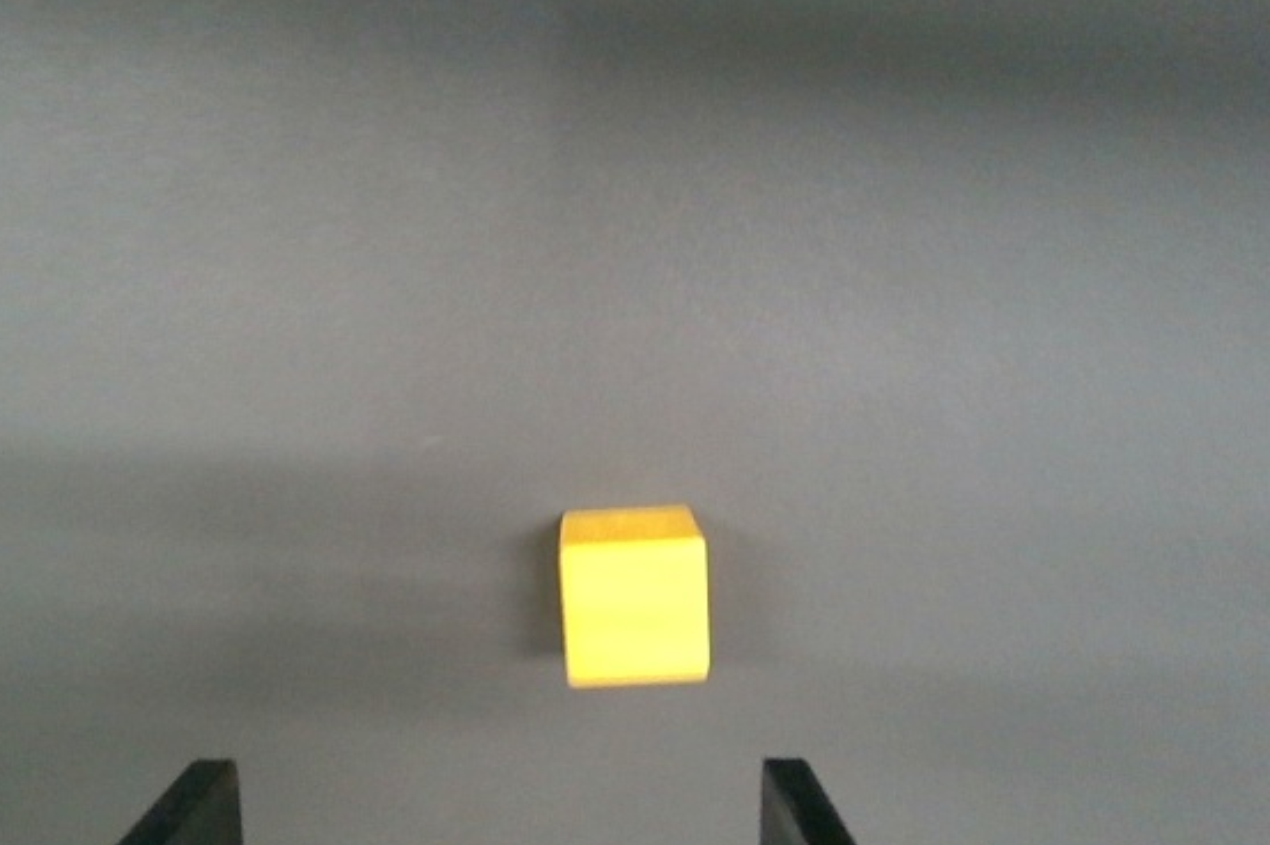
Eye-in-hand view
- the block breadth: 4.8 centimetres
